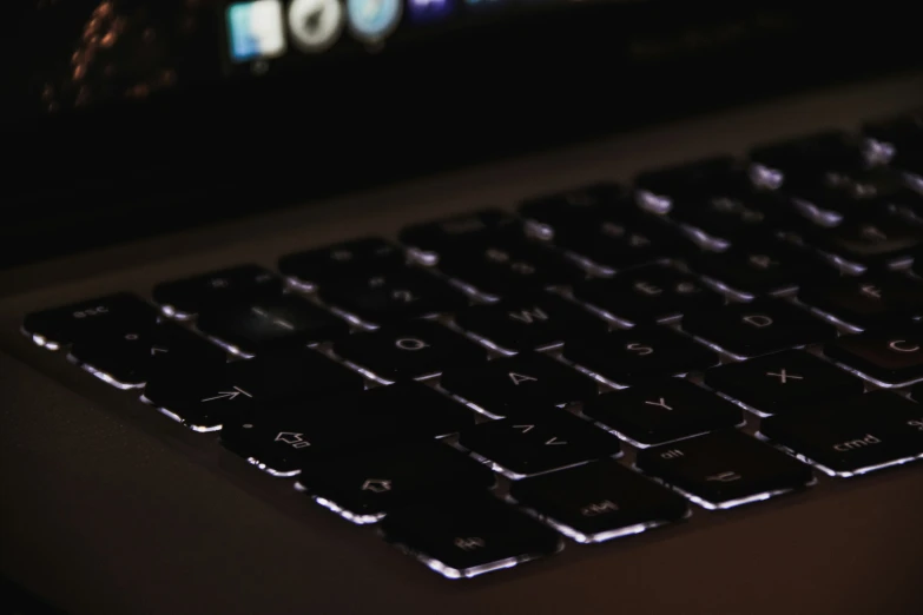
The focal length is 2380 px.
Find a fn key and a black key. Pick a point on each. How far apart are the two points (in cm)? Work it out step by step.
Fn key: pixel (468, 534), depth ~ 27.5 cm
Black key: pixel (344, 424), depth ~ 30.2 cm
Difference across the image ~ 1.9 cm
Depth difference = 30.2 - 27.5 = 2.7 cm
Straight-line distance = sqrt(difference across the image**2 + depth difference**2) = sqrt(1.9**2 + 2.7**2) = 3.3 cm
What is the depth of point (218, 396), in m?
0.310
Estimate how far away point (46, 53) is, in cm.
36.5
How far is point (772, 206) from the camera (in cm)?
38.5
